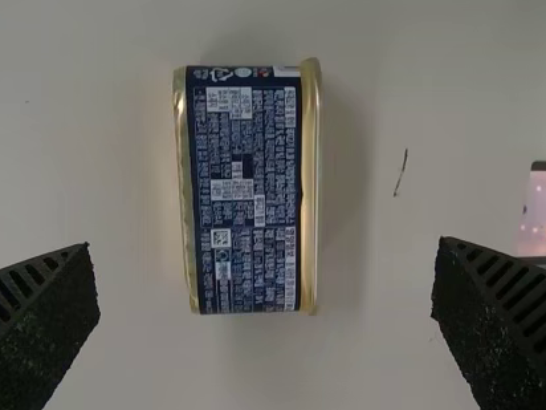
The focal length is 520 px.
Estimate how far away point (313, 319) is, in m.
0.27
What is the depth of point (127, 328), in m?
0.25
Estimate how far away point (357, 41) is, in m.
0.23
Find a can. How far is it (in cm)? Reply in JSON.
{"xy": [247, 120], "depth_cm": 17.9}
